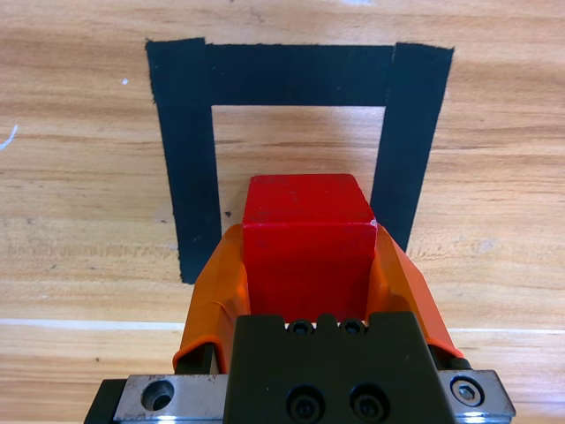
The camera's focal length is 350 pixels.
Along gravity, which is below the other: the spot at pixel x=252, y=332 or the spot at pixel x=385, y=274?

The spot at pixel x=385, y=274 is lower.

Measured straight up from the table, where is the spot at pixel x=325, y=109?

Its height is 0 mm.

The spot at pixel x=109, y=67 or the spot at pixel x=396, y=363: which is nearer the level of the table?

It's the spot at pixel x=109, y=67.

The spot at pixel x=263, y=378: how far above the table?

It's 87 mm up.

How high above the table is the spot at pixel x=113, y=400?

Its height is 84 mm.

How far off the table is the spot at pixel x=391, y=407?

Its height is 92 mm.

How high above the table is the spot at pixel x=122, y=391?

It's 82 mm up.

